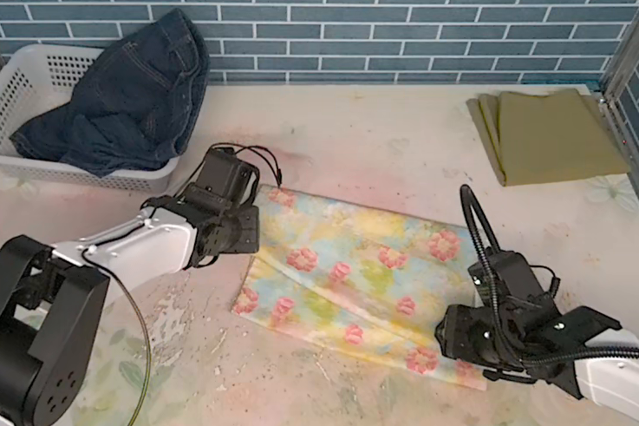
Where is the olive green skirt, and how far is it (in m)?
(564, 134), 1.132 m
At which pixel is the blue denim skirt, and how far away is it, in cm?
(141, 99), 116.5 cm
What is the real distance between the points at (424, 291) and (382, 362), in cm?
13.3
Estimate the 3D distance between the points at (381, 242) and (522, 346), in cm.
35.6
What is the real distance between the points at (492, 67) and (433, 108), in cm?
16.0
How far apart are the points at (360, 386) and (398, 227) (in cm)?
25.3
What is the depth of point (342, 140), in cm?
115.9
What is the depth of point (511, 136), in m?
1.14
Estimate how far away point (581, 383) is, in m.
0.61
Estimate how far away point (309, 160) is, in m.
1.13
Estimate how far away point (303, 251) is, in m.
0.99
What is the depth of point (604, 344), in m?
0.60
